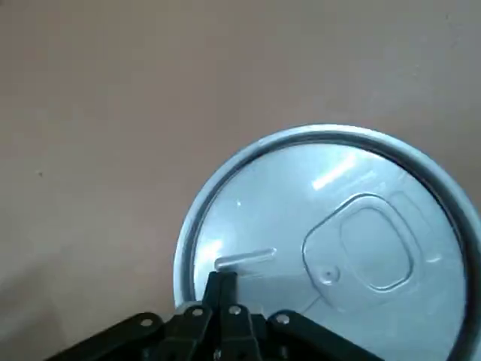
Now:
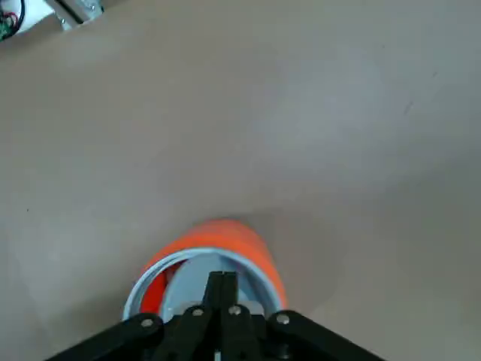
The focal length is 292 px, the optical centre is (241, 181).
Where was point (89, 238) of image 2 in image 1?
[117, 204]
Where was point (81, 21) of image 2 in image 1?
out of view
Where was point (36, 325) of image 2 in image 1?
[52, 324]
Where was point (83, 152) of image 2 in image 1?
[109, 94]
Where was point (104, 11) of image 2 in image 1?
out of view
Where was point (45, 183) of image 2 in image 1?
[63, 137]
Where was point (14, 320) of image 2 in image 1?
[25, 317]
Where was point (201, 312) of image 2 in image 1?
on the gripper
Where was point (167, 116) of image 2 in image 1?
[214, 39]
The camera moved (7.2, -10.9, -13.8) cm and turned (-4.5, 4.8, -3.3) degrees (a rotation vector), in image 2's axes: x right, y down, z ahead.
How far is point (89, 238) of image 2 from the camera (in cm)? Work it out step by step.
Match in image 1: (117, 204)
Lens distortion: small
With the camera's turn undone = (117, 204) rotated by (4.5, -4.8, 3.3) degrees = (87, 173)
Disparity in y = 173 - 238 = -65 px
Pixels from centre = 173 - 181 = -8 px
Depth = (focal length * move down - pixels from centre * move ahead) / disparity = (292 * (-10.9) - (-8) * (-13.8)) / (-65) = (-3182.8 - 110.4) / (-65) = -3293.2 / (-65) = 50.7 cm
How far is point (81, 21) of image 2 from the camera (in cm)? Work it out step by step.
Match in image 1: out of view, so can't triangulate
Depth by eye ~ 50.0 cm
